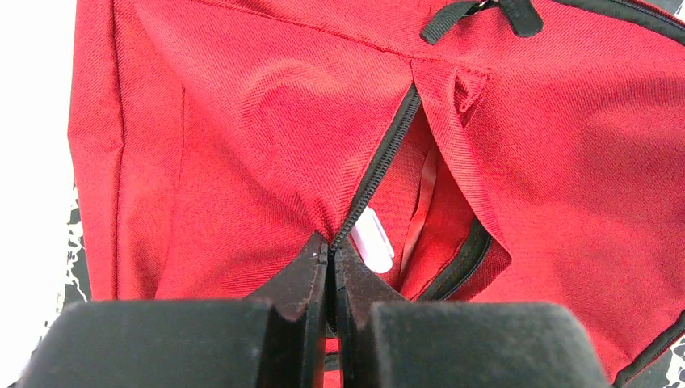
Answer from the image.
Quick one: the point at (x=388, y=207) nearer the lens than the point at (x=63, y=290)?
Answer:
Yes
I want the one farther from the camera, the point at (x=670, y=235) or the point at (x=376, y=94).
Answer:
The point at (x=670, y=235)
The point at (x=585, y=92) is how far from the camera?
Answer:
18.8 cm
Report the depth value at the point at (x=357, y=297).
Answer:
7.9 cm
